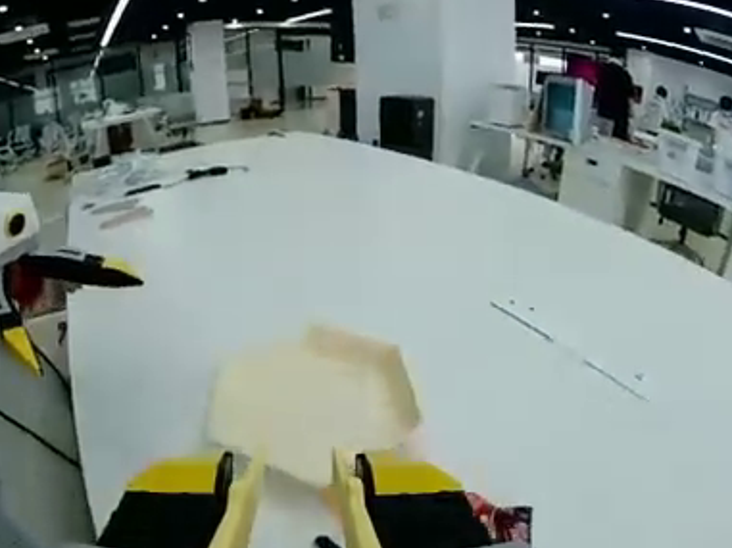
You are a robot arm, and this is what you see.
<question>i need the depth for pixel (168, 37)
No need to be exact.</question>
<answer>5.1 m</answer>
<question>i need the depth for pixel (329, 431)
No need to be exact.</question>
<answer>0.4 m</answer>
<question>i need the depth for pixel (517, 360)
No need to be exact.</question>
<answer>0.5 m</answer>
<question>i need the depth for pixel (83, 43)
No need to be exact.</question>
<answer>4.5 m</answer>
